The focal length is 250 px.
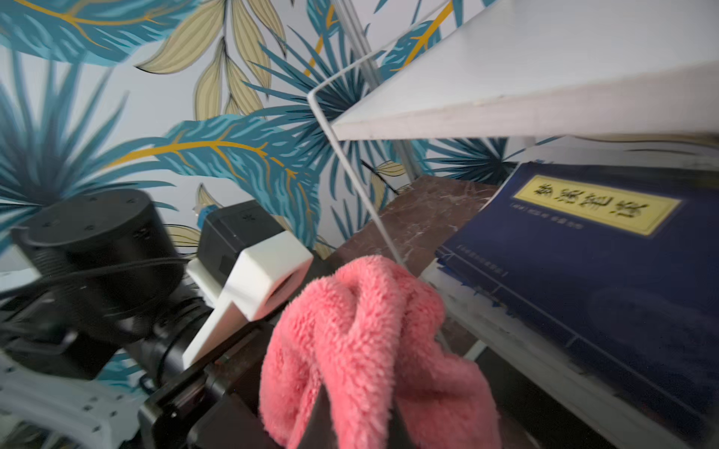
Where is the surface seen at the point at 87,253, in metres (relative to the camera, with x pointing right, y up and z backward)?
(-0.150, -0.017, -0.142)

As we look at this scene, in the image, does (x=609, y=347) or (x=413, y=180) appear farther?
(x=413, y=180)

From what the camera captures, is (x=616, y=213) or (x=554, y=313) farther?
(x=616, y=213)

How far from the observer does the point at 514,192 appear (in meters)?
0.24

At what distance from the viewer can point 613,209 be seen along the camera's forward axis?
0.580ft

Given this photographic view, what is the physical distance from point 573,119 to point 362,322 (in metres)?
0.07

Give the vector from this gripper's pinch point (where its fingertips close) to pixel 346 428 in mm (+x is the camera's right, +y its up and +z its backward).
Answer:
(-2, 6, 37)

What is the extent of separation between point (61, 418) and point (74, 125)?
462mm

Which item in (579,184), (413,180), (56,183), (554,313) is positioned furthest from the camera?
(413,180)

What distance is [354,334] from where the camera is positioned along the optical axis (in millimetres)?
69

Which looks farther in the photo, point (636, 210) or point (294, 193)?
point (294, 193)

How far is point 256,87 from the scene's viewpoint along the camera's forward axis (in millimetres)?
605

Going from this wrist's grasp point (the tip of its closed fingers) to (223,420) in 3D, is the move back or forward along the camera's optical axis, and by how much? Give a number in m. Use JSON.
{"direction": "forward", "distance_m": 0.025}

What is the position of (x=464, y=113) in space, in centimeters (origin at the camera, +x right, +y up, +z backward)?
(3.8, 3.4, -8.6)

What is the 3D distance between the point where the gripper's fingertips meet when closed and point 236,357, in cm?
8.6

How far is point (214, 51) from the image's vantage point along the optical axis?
551 mm

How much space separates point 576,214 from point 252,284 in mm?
228

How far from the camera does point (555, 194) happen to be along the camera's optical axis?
0.21m

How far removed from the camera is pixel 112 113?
50.0 centimetres

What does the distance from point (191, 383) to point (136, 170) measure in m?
0.58

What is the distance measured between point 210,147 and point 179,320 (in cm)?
51.7

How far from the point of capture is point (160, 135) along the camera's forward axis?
0.54m

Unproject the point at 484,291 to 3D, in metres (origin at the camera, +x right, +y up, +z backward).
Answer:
(0.100, -0.050, -0.191)

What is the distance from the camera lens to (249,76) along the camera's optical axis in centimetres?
59.2

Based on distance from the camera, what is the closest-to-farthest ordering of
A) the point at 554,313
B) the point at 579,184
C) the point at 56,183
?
1. the point at 554,313
2. the point at 579,184
3. the point at 56,183

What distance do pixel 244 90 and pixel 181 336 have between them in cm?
57.5

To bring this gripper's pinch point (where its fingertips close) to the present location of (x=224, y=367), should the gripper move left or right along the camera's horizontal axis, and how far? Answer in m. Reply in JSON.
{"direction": "left", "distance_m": 0.071}
